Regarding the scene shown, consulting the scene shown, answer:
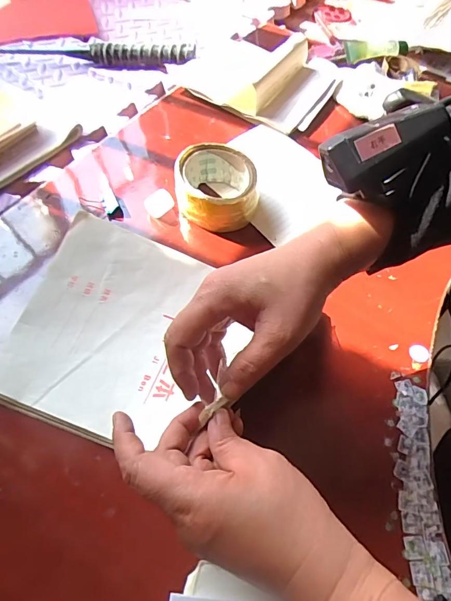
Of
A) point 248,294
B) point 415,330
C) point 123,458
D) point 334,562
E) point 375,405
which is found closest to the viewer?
point 334,562

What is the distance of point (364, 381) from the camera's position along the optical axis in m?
0.373

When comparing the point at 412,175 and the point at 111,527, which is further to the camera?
the point at 111,527

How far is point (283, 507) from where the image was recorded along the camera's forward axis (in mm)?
205

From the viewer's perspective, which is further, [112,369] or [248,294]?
[112,369]

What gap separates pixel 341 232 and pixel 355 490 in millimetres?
212

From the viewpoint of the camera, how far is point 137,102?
0.596 m

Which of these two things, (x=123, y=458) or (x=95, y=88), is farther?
(x=95, y=88)

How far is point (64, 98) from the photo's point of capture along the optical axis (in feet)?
1.919

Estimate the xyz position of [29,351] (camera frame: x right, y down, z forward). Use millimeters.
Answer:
(-179, 47, 372)

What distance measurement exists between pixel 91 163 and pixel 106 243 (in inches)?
6.55

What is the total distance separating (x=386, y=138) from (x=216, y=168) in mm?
289

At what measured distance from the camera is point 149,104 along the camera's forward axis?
59.5cm

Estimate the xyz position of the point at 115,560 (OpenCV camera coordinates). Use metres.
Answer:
(-0.081, 0.191, 0.299)

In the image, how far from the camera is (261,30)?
2.326 feet

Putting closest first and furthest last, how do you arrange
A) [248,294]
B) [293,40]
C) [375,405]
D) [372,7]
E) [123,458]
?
[123,458] < [248,294] < [375,405] < [293,40] < [372,7]

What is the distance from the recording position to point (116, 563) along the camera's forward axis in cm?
29.8

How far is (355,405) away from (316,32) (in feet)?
2.567

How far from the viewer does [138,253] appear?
41.2 cm

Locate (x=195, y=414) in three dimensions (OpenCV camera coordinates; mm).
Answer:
(-20, 77, 272)

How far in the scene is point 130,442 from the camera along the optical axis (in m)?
0.232

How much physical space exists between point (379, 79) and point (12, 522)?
2.260 feet

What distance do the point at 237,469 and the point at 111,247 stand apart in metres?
0.264
